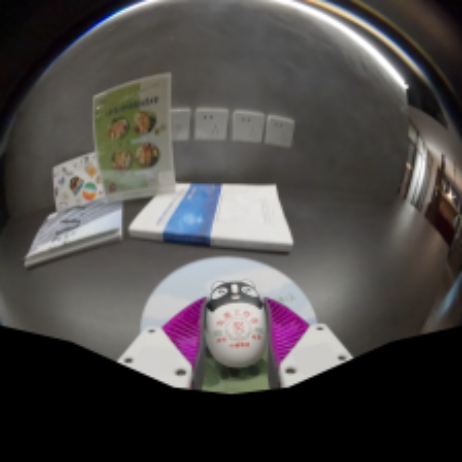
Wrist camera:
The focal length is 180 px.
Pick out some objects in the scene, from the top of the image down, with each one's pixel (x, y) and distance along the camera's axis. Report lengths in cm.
white wall socket: [180, 118], 40.1 cm
green menu sign: [130, 120], 31.3 cm
white wall socket: [211, 124], 42.9 cm
white wall socket: [248, 126], 45.1 cm
white wall socket: [279, 130], 47.1 cm
white and blue book: [250, 217], 35.5 cm

